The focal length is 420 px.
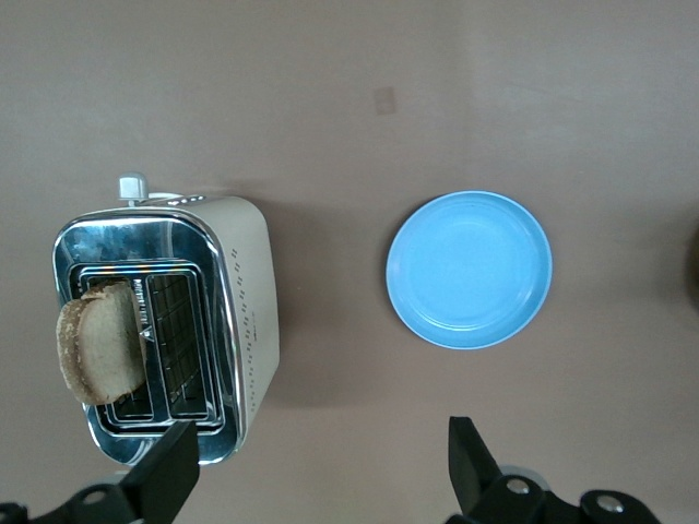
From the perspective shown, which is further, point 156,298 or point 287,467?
point 287,467

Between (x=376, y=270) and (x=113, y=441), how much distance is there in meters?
0.33

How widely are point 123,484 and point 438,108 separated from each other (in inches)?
18.72

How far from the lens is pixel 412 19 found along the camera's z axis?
1.537 ft

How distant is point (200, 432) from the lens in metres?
0.39

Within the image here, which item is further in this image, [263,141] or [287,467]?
[287,467]

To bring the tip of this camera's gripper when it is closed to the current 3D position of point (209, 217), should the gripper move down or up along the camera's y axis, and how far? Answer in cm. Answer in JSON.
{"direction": "up", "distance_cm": 10.5}

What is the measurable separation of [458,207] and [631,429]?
403mm

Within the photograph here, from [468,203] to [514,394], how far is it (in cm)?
27.3

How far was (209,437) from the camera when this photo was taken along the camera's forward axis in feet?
1.30

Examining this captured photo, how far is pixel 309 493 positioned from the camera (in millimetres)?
622

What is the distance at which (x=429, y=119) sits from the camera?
493 mm

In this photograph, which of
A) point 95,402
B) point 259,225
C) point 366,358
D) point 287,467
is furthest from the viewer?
point 287,467

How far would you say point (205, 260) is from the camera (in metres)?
0.35

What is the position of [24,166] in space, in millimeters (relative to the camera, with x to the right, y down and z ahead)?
(-405, -124, 517)

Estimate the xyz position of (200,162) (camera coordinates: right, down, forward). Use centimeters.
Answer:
(-18.5, -12.7, 51.1)

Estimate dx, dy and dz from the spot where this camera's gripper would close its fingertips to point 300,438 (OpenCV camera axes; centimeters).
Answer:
(-6.4, 18.2, 43.5)

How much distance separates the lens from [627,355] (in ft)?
1.82

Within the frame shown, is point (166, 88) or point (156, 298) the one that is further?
point (166, 88)

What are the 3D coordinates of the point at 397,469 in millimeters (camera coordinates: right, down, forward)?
(64, 293, 607)

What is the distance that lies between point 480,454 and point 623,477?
0.64 metres

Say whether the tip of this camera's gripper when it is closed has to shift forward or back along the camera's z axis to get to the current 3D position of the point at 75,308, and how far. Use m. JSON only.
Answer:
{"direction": "forward", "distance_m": 0.169}

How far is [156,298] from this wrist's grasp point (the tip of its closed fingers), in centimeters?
26.4

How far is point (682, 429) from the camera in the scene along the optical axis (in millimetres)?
579

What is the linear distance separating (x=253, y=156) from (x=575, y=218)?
1.306 feet

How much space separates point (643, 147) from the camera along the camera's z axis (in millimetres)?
494

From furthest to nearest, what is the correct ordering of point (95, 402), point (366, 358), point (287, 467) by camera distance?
point (287, 467), point (366, 358), point (95, 402)
